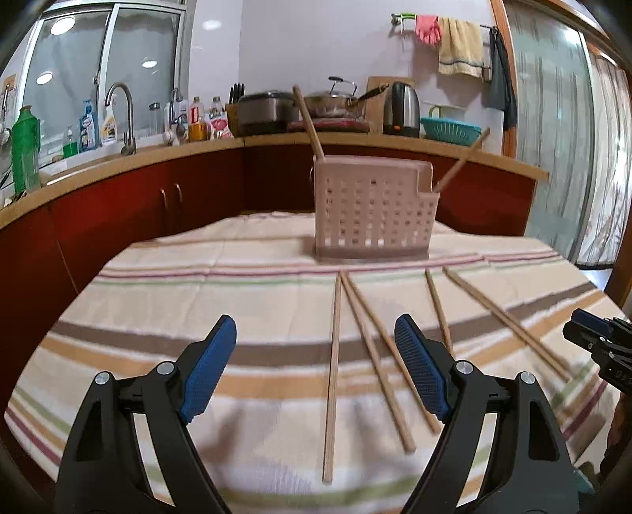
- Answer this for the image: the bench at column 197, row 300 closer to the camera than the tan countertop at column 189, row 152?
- Yes.
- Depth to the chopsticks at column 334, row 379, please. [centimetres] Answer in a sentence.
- The range from the camera to the chopsticks at column 334, row 379 is 18.0 centimetres.
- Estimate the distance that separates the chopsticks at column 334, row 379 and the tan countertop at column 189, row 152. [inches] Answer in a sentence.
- A straight line from the chopsticks at column 334, row 379 to the tan countertop at column 189, row 152 would be 31.2 inches long.
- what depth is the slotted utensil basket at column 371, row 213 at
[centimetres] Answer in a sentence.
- Seen from the camera, the slotted utensil basket at column 371, row 213 lies at a depth of 31.8 centimetres.
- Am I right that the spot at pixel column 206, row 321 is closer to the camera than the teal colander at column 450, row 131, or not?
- Yes.
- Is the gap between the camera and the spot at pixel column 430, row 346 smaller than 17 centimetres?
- Yes.
